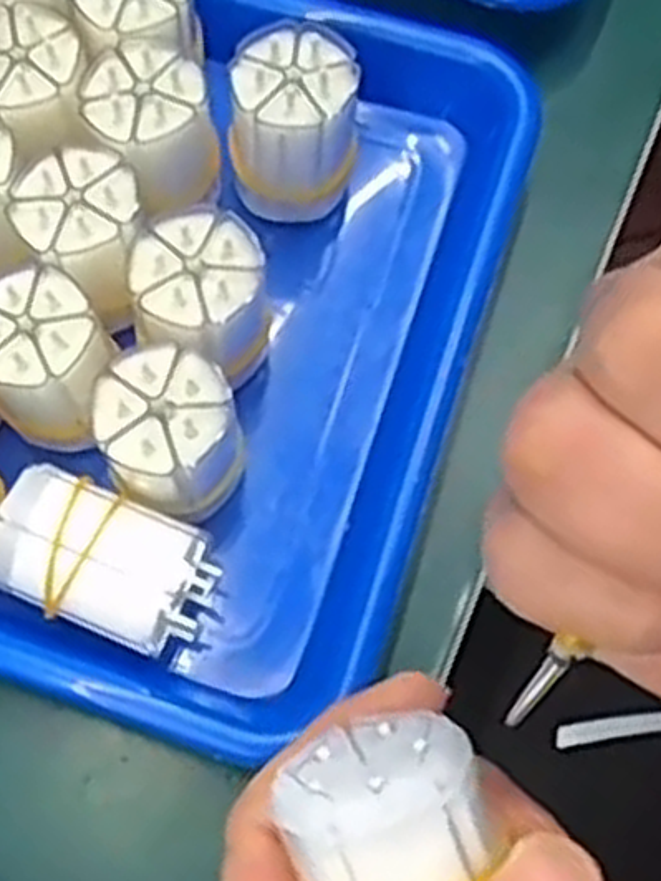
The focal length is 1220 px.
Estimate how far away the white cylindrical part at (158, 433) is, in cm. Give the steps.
Opposite edges: (172, 343), (172, 517)
Physical span ~ 5.1 cm
Apparent span = 517 - 343 = 174 px
Depth = focal length * physical span / apparent span = 1220 * 5.1 / 174 = 35.8 cm
